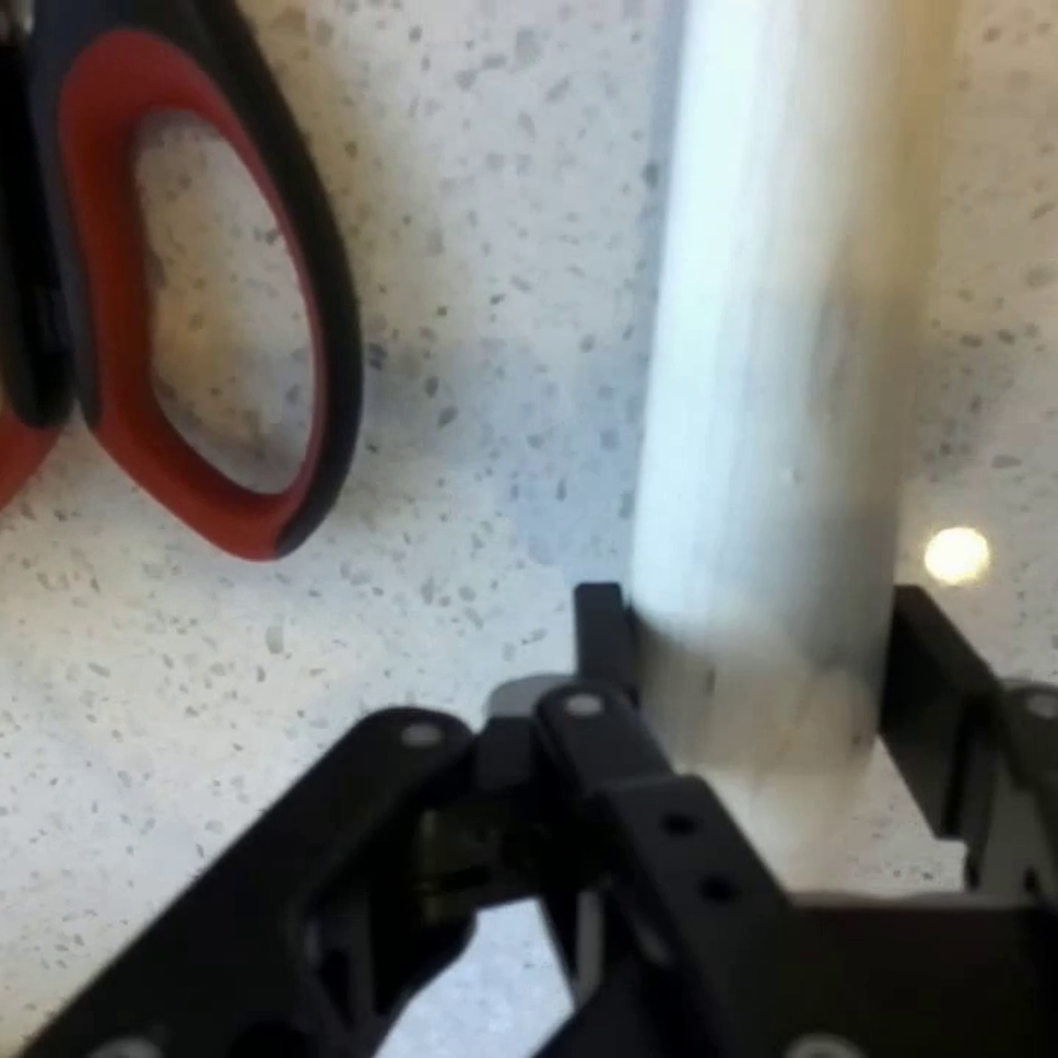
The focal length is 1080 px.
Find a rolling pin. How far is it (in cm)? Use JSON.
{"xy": [811, 75], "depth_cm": 12.4}
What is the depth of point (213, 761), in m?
0.217
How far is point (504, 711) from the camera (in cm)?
13.4
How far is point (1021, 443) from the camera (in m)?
0.173
